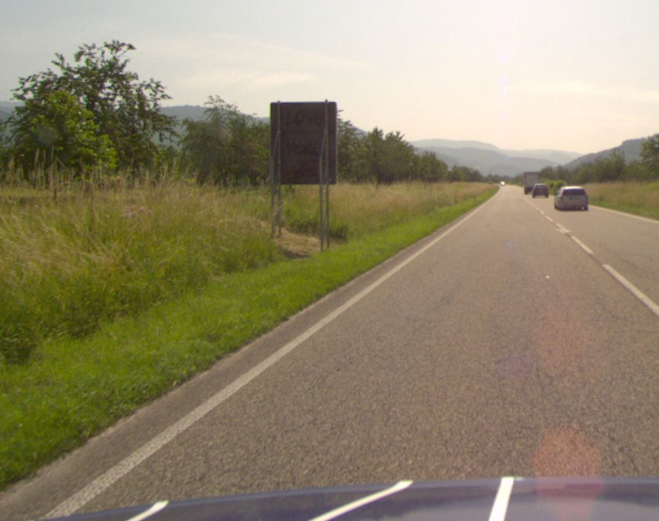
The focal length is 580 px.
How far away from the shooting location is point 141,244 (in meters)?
9.88

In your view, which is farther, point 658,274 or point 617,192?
point 617,192

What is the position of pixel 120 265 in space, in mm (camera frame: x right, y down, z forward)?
(-2730, 1, 9524)

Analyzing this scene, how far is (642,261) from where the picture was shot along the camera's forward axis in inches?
410

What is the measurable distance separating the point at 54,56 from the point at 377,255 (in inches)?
865

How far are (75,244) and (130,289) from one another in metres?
1.23

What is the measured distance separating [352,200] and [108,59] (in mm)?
14523

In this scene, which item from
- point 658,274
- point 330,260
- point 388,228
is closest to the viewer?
point 658,274

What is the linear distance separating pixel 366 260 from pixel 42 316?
6.67 m

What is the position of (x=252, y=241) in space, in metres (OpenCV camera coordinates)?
(-1.28, -0.40, 12.01)

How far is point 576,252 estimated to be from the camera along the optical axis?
40.8 ft

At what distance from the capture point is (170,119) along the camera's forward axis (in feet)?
99.5

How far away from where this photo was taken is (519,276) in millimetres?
9887

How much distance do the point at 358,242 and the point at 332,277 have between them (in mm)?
6701

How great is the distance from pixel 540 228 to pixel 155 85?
19.7m

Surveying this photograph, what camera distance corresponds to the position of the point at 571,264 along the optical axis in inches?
421

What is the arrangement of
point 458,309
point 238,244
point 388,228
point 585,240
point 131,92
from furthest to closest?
1. point 131,92
2. point 388,228
3. point 585,240
4. point 238,244
5. point 458,309

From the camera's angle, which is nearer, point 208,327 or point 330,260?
point 208,327

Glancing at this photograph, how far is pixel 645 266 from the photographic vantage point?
32.0ft

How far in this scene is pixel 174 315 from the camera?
862 centimetres

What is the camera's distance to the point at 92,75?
29.1 meters

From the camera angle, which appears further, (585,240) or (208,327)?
(585,240)

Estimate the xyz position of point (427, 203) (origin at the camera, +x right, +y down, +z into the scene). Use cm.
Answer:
(565, -320, 3263)
